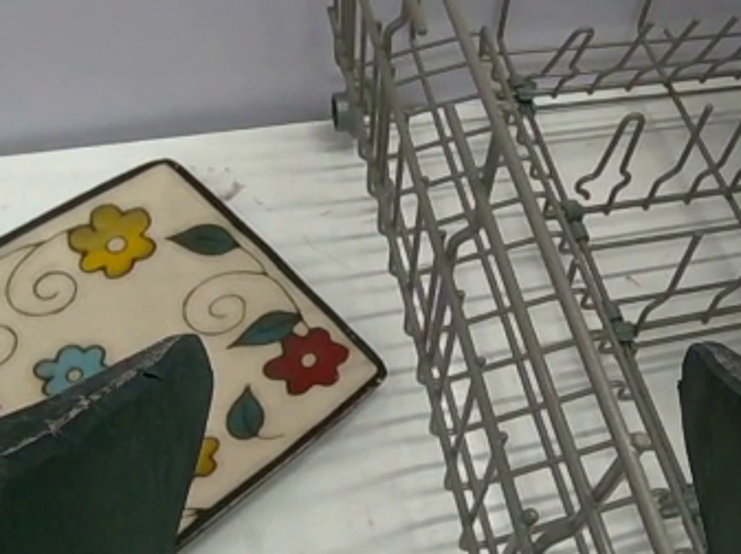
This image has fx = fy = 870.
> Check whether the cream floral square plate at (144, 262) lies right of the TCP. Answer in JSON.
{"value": false}
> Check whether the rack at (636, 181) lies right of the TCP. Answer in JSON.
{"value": true}
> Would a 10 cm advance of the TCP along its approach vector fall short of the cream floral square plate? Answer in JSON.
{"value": true}
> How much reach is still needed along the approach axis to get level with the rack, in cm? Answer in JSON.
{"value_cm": 32.3}
